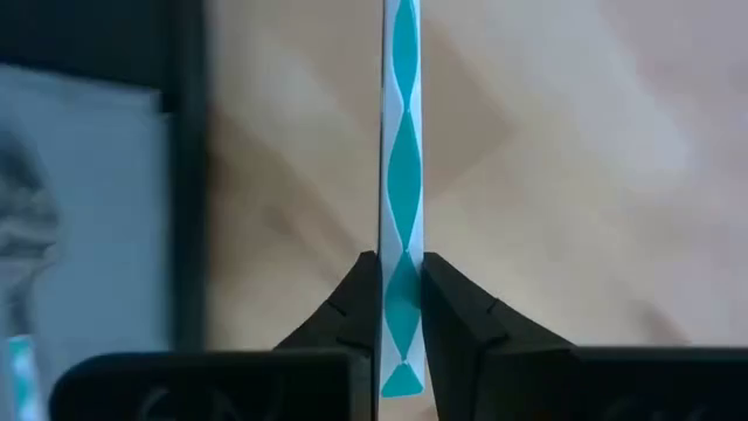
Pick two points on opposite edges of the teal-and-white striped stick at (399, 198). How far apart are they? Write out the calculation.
Real size ≈ 1.1 cm
Endpoints: (379, 198), (421, 198)
Apparent size = 421 − 379 = 42 px
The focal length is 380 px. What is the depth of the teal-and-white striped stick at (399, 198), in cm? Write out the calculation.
Depth = focal length × real size / apparent size = 380 × 1.1 / 42 = 10.0 cm
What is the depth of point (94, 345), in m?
0.17
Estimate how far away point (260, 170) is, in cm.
14.8
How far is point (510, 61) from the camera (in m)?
0.14
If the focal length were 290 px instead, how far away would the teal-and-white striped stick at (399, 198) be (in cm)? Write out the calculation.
Depth = focal length × real size / apparent size = 290 × 1.1 / 42 = 7.6 cm
